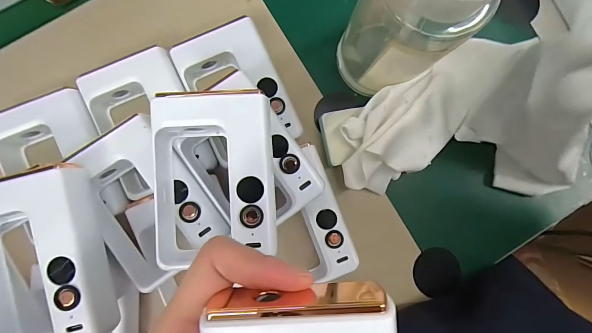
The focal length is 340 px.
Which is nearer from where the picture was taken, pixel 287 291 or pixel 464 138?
pixel 287 291

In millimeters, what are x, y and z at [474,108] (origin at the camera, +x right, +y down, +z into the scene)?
(134, -43, 257)

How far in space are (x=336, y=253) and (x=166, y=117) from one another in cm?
14.1

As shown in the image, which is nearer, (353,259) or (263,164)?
(263,164)

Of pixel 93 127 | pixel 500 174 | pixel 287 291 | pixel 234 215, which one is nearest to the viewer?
pixel 287 291

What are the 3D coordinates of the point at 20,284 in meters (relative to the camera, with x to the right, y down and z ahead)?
(-0.162, 0.069, 0.201)

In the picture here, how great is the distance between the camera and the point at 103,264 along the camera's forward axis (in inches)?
7.53

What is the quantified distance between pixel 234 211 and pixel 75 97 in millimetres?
150

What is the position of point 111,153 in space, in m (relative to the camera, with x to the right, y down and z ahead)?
(-0.110, -0.008, 0.203)

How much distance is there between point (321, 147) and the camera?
0.868ft

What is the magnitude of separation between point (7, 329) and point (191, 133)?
0.474ft

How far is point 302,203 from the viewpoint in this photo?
211mm

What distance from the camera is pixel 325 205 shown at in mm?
239

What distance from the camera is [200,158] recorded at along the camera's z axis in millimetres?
235

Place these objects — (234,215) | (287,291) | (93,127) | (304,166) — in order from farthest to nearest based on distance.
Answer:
(93,127), (304,166), (234,215), (287,291)

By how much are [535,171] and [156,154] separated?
0.907 ft

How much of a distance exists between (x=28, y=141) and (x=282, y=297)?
0.825 ft

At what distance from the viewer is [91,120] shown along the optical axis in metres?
0.237

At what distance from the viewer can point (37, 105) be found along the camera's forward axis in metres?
0.230

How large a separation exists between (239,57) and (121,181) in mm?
118

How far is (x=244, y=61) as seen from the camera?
242 mm

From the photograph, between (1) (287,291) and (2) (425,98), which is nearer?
(1) (287,291)

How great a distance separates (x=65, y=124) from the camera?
23.2cm
